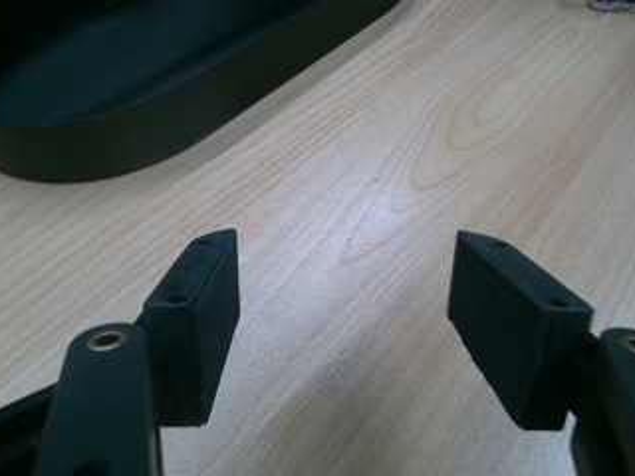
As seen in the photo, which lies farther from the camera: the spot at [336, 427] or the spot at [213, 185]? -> the spot at [213, 185]
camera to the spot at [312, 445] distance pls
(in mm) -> 119 millimeters
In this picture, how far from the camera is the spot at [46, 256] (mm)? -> 160 millimeters
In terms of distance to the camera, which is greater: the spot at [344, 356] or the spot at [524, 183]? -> the spot at [524, 183]
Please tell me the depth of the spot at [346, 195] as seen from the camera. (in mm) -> 173 millimeters
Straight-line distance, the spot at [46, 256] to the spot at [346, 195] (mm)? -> 118 millimeters
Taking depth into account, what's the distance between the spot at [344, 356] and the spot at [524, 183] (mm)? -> 102 millimeters
